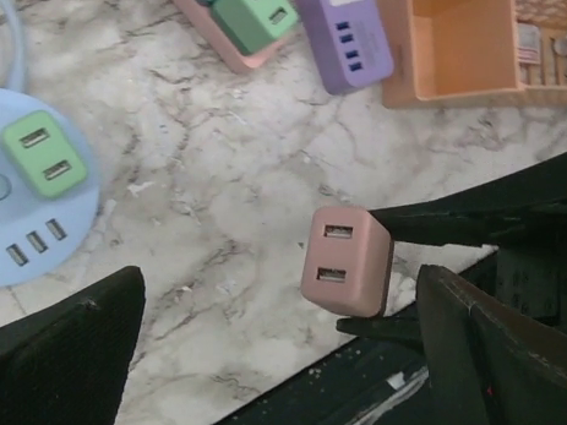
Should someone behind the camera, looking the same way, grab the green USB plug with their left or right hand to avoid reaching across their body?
Left.

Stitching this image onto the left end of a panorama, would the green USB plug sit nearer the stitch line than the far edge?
No.

